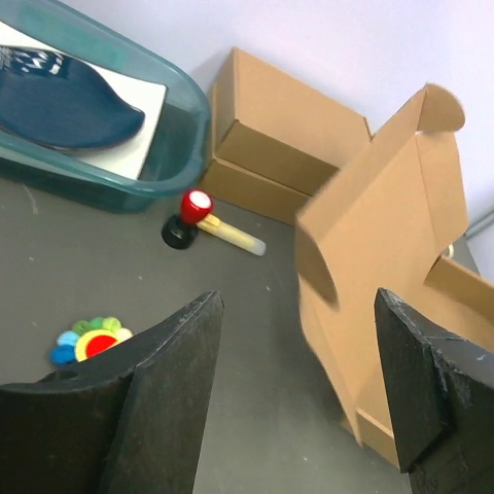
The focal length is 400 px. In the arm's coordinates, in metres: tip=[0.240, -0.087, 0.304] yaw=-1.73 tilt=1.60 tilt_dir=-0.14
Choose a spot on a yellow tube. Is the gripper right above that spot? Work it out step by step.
Yellow tube: pixel (251, 242)
Spot straight below the gripper: (104, 465)
Offset right in the picture ≈ 0.102 m
Offset up in the picture ≈ 0.289 m
Picture right, in the arm's axes = (cos(yaw), sin(yaw)) = (cos(-1.73), sin(-1.73)) = (-0.159, -0.987)
Picture up, in the arm's axes = (-sin(yaw), cos(yaw)) = (0.987, -0.159)
Move = offset right · picture right + offset up · picture up = 0.102 · (-0.159, -0.987) + 0.289 · (0.987, -0.159) = (0.269, -0.147) m
New position = tip + move = (0.240, -0.087) + (0.269, -0.147) = (0.509, -0.234) m
Length of the move = √(0.269² + (-0.147)²) = 0.307 m
Lined up (within 0.02 m)? 0.307 ≥ 0.02, so no
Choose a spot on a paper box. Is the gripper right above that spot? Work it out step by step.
Paper box: pixel (281, 129)
Spot straight below the gripper: (104, 465)
Offset right in the picture ≈ 0.077 m
Offset up in the picture ≈ 0.398 m
Picture right, in the arm's axes = (cos(yaw), sin(yaw)) = (cos(-1.73), sin(-1.73)) = (-0.159, -0.987)
Picture up, in the arm's axes = (-sin(yaw), cos(yaw)) = (0.987, -0.159)
Move = offset right · picture right + offset up · picture up = 0.077 · (-0.159, -0.987) + 0.398 · (0.987, -0.159) = (0.381, -0.139) m
New position = tip + move = (0.240, -0.087) + (0.381, -0.139) = (0.621, -0.226) m
Length of the move = √(0.381² + (-0.139)²) = 0.406 m
Lined up (within 0.02 m)? 0.406 ≥ 0.02, so no
